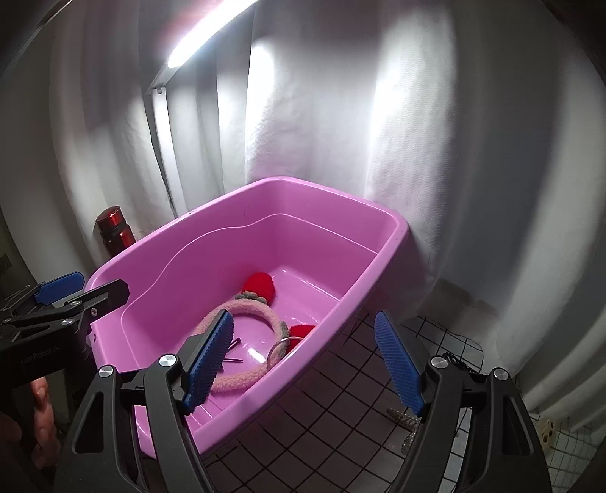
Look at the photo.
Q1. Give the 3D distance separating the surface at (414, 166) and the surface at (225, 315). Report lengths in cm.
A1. The distance is about 24 centimetres.

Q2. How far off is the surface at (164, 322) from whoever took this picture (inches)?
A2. Roughly 12 inches.

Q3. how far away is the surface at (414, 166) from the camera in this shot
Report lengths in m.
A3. Estimated at 0.23 metres.

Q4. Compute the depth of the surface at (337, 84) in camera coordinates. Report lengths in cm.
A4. 29 centimetres.

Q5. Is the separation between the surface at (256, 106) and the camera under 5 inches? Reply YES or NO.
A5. NO

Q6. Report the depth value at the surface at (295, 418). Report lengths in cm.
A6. Its depth is about 26 centimetres.

